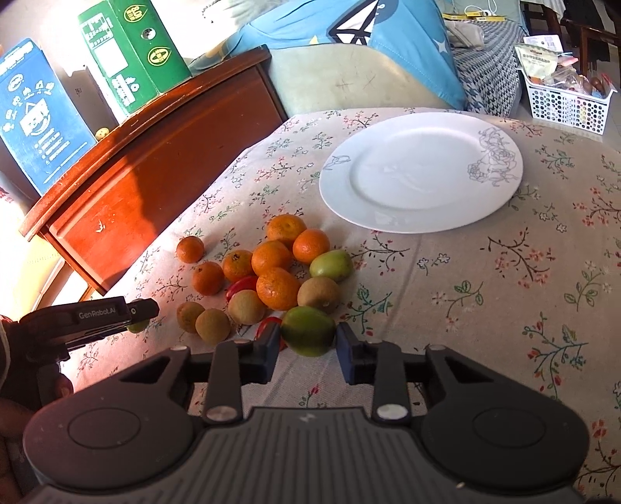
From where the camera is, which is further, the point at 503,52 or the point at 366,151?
the point at 503,52

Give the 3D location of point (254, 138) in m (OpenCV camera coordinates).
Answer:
(-0.092, -0.216, 0.475)

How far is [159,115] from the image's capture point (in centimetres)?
33.1

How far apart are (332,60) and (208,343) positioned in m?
0.415

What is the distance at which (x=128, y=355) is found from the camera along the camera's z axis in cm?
24.0

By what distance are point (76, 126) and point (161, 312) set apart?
1.165 ft

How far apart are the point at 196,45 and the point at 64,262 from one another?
649mm

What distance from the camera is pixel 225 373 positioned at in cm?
7.4

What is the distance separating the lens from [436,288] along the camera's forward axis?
0.175 meters

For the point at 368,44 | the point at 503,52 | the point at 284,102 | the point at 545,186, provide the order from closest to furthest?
1. the point at 545,186
2. the point at 368,44
3. the point at 284,102
4. the point at 503,52

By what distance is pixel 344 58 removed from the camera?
347 mm

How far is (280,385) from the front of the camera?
0.168 m

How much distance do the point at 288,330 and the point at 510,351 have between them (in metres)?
0.124

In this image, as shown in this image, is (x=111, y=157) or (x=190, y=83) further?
(x=190, y=83)

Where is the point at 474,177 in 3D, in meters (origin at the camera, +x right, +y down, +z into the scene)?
(0.149, -0.074, 0.217)

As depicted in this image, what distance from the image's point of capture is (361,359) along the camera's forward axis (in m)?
0.095

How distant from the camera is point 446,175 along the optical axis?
9.20 inches
